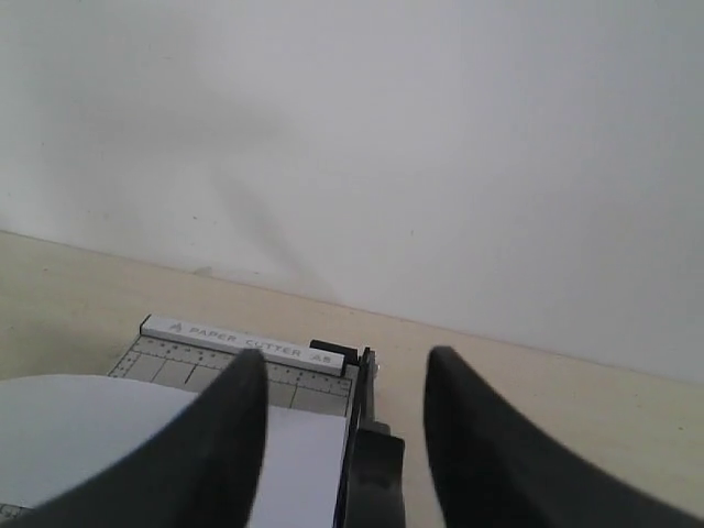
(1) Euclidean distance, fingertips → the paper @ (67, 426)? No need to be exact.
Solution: Roughly 30 centimeters
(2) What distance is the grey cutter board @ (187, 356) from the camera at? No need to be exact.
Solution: Roughly 42 centimeters
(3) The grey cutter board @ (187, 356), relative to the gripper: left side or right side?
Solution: Left
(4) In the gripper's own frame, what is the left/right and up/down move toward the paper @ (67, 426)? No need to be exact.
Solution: Left 18 centimeters, down 16 centimeters
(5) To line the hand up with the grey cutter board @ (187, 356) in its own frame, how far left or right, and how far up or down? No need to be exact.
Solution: Left 12 centimeters, down 16 centimeters
